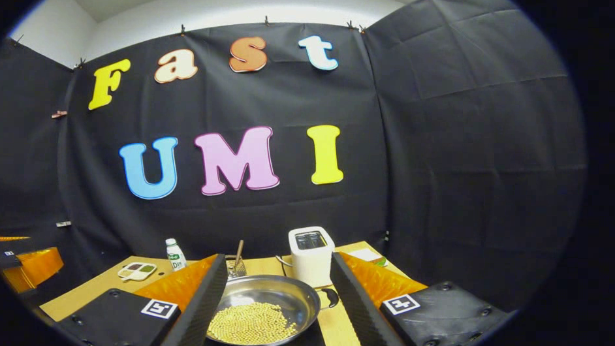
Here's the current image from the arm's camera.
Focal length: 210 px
[INFO] camera depth of the point at (452, 133): 74.2 cm
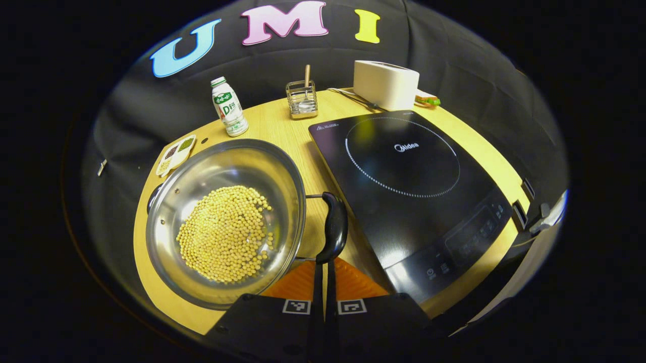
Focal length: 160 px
[INFO] camera depth of the point at (252, 85): 51.0 cm
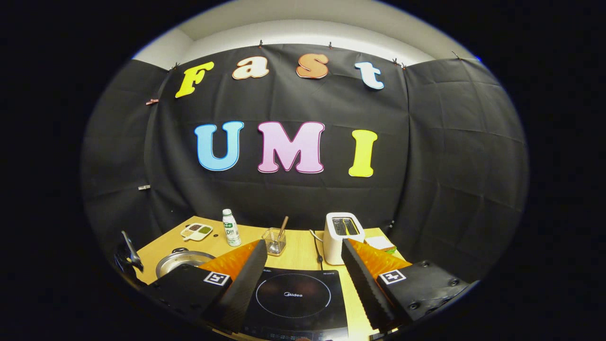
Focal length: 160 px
[INFO] camera depth of the point at (300, 224): 92.4 cm
